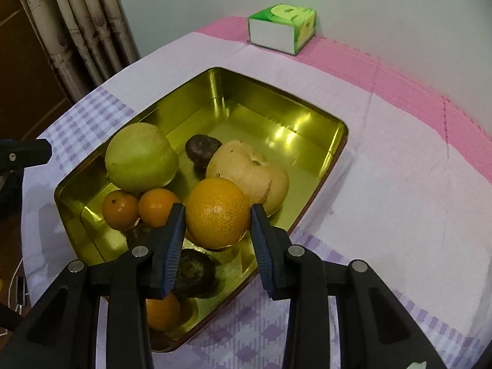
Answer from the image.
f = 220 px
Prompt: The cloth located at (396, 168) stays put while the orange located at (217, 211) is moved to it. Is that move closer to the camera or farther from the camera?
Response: Farther

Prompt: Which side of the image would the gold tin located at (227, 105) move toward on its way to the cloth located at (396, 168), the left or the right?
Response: Right

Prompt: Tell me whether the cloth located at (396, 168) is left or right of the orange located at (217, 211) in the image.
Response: Right

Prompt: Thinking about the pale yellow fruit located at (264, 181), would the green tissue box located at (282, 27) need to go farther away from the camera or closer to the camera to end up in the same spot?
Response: Closer

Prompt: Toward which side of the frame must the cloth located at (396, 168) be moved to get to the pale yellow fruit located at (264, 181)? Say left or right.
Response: Left

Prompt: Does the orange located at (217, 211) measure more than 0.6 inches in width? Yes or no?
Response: Yes

